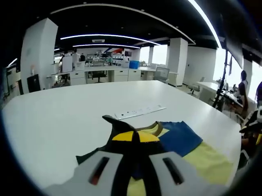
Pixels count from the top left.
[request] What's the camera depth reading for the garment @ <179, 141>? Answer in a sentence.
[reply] The photo places the garment @ <179, 141> at a depth of 0.25 meters.
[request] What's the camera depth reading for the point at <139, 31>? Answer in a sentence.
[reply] The photo places the point at <139, 31> at a depth of 3.68 meters.
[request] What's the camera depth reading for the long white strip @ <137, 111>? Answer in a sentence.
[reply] The photo places the long white strip @ <137, 111> at a depth of 0.43 meters.
